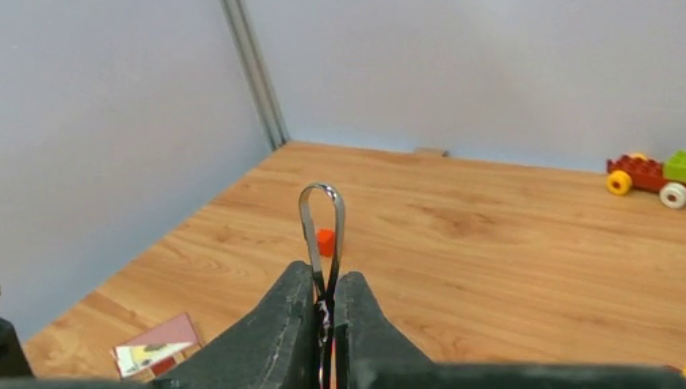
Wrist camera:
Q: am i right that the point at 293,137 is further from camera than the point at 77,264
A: yes
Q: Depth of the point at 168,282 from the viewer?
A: approximately 77.2 cm
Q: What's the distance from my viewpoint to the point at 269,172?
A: approximately 98.4 cm
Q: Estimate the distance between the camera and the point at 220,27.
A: approximately 99.4 cm
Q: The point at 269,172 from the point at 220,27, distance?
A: approximately 26.0 cm
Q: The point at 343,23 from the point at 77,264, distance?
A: approximately 53.4 cm
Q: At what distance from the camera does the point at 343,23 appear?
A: approximately 88.7 cm
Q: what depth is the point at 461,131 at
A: approximately 86.2 cm
